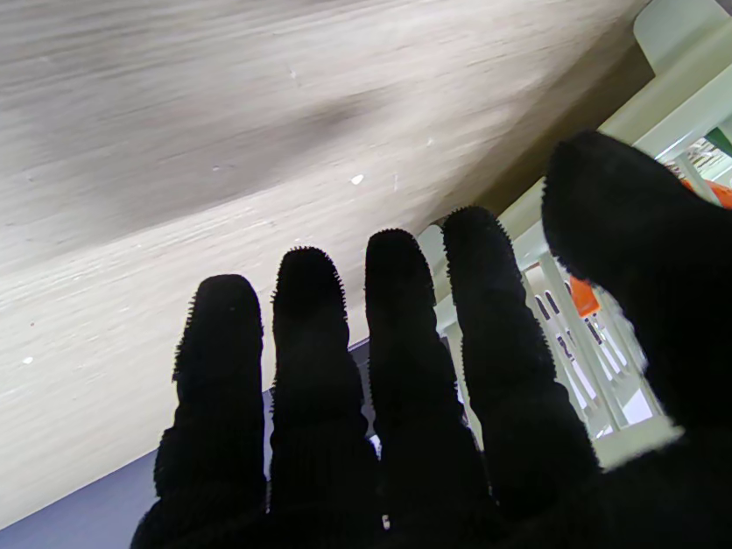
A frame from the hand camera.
Input: nearer the camera? the spot at pixel (x=6, y=15) or the spot at pixel (x=270, y=193)
Reply in plain English.
Output: The spot at pixel (x=6, y=15) is closer to the camera.
Input: is the spot at pixel (x=680, y=34) closer than 9 centimeters to the camera
Return a boolean.
Output: false
Input: What is the distance between the camera and the spot at pixel (x=105, y=397) (cm)? Reply in plain English.
Output: Roughly 29.6 centimeters.
Input: Need depth of the spot at pixel (x=159, y=395) from the camera. (Unit: cm) Reply in plain English.
Output: Approximately 34.8 centimeters.
Input: Estimate the camera's range to the spot at pixel (x=314, y=92). (Unit: cm) Reply in plain English.
Output: It's roughly 15.0 centimeters from the lens.
Input: What's the as-the-crow-flies distance from the spot at pixel (x=314, y=92) to the spot at pixel (x=159, y=395) (cm)? Reply in plain English.
Output: I'd say 27.4 centimeters.
